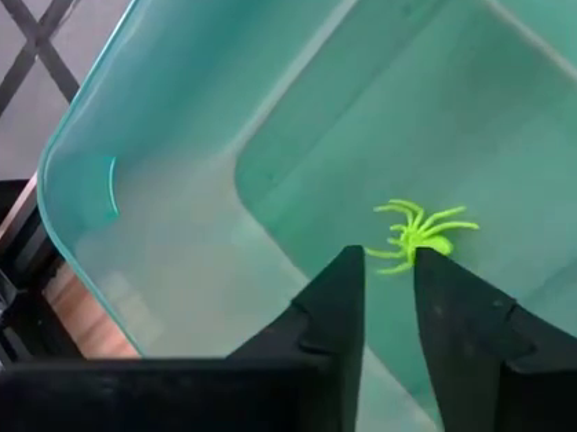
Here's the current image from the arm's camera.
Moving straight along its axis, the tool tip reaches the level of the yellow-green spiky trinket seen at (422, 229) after 0.033 meters.
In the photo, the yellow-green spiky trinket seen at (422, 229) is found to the right of the gripper.
